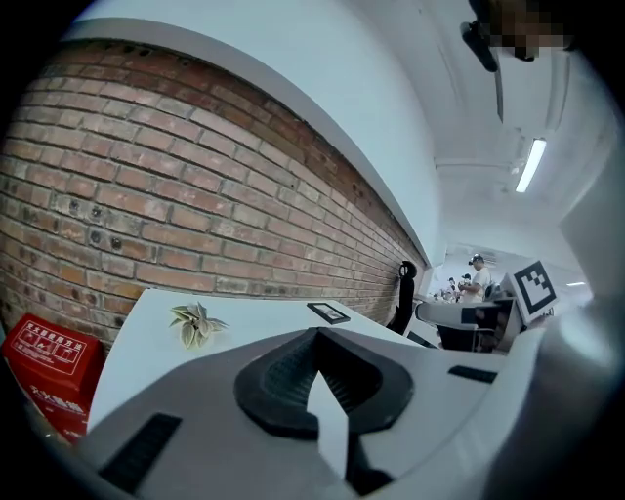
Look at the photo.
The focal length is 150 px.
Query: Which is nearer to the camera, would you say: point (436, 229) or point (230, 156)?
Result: point (230, 156)
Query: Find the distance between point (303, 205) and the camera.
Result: 56.2 cm
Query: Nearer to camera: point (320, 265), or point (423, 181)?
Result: point (320, 265)
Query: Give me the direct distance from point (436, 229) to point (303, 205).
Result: 269.9 cm
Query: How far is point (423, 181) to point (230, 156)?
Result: 165.7 cm
